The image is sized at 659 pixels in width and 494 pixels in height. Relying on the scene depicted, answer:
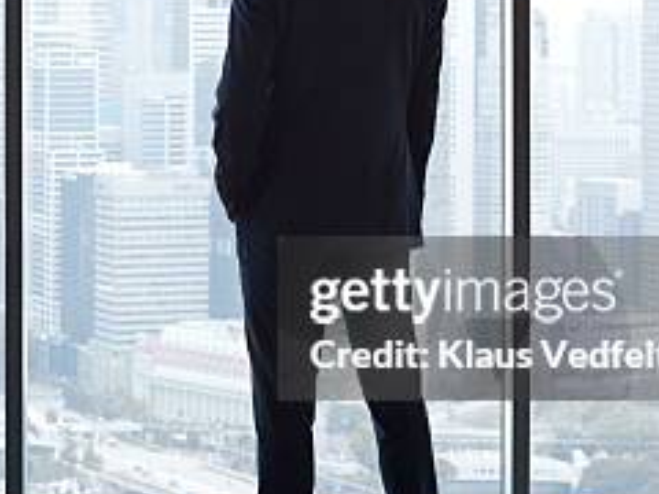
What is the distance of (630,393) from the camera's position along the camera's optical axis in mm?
3815

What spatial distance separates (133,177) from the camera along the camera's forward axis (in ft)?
12.0

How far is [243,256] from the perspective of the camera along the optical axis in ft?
9.97

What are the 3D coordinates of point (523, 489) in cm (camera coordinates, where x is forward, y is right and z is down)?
(376, 39, 49)

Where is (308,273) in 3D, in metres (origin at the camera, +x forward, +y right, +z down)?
(2.98, -0.03, 0.04)

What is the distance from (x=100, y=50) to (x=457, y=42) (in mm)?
726

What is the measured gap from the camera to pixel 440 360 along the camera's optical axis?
3759mm

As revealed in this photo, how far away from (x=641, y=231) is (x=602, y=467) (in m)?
0.49

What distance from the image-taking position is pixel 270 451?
119 inches

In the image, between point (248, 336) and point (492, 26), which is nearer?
point (248, 336)

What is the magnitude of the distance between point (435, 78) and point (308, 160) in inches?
14.1

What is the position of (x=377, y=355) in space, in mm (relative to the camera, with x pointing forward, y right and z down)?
(3038, 78, 179)

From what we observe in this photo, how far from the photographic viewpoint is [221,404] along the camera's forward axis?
3.71m

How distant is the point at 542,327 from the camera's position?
3768 mm

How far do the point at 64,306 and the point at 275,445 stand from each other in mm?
809

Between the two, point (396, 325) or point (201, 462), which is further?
point (201, 462)

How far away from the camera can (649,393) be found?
382 cm

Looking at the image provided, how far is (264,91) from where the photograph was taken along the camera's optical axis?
9.61 ft

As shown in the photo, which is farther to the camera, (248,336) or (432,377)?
(432,377)

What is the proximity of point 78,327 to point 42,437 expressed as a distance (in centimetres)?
24

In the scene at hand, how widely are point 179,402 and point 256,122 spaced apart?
0.95 metres
